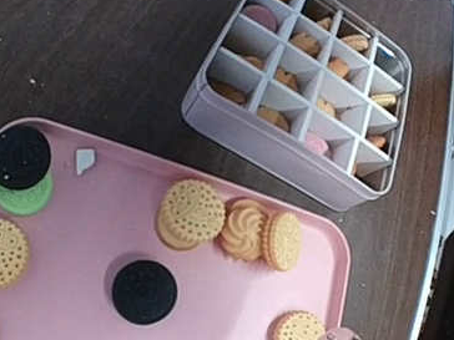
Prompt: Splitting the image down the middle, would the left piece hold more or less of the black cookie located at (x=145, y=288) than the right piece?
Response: more

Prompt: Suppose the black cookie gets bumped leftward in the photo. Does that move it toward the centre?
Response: no

